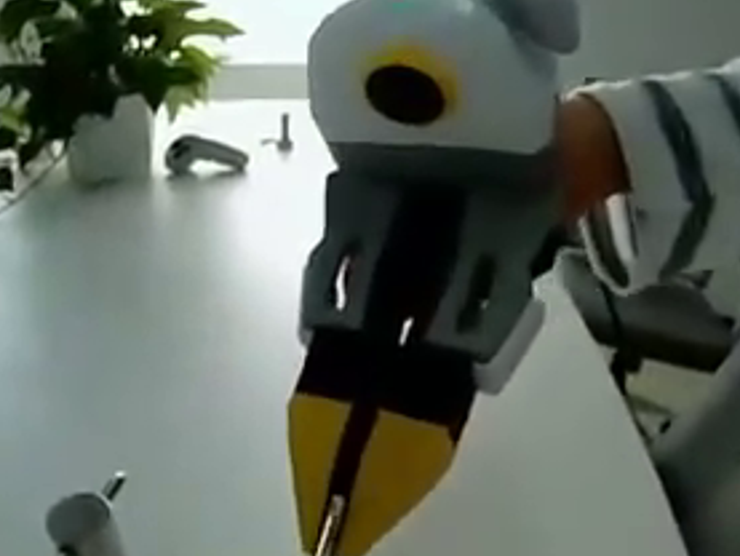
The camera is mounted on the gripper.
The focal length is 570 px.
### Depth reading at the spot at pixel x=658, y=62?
212 centimeters

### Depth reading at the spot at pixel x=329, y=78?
16 centimeters

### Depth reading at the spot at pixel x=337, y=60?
15 centimeters

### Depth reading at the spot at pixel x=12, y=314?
37 centimeters

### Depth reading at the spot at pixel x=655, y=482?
26 centimeters

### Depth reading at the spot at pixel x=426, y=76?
15 centimeters

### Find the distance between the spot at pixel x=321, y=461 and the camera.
15 centimeters

